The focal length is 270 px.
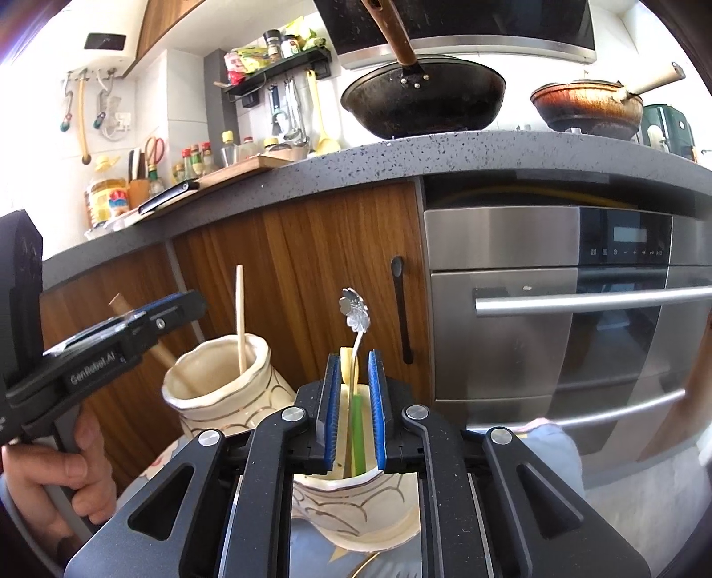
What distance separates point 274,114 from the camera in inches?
30.47

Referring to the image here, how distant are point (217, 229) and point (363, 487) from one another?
16.83 inches

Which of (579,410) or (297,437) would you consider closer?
(297,437)

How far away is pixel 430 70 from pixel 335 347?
0.480 meters

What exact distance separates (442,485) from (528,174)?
417 mm

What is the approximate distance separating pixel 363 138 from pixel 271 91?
1.264 feet

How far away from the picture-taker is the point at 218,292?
46.0 cm

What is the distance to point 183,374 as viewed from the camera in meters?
0.166

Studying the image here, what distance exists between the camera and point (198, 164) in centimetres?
71.3

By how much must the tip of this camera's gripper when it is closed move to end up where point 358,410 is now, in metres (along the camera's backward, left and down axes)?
(-0.025, 0.000, 0.034)

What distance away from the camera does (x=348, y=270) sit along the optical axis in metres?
0.362

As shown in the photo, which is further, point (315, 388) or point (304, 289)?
point (304, 289)

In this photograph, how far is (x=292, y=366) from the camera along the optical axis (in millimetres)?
468

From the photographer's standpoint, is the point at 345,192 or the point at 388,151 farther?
the point at 345,192

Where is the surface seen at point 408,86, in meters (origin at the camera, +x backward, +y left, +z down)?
(-0.356, -0.087, -0.348)

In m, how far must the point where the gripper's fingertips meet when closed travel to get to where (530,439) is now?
0.218

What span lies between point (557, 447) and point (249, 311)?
0.481 m

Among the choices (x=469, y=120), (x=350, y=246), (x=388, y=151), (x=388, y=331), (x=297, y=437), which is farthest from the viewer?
(x=469, y=120)

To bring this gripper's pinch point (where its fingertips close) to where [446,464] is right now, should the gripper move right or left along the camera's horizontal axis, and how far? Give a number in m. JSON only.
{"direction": "right", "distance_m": 0.021}

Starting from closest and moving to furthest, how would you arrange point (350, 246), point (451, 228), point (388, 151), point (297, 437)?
point (297, 437), point (388, 151), point (451, 228), point (350, 246)

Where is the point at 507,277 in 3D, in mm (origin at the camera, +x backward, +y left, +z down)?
(-299, -184, -21)

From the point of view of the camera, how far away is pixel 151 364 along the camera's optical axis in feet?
1.323

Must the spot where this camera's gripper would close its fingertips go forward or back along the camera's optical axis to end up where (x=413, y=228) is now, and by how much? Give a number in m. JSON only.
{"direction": "forward", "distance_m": 0.187}

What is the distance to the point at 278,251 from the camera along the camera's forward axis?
38.5 cm

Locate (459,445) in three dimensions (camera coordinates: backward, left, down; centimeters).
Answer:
(-6.3, -2.8, 4.2)

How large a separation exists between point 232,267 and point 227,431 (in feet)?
1.127

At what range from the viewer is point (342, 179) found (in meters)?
0.289
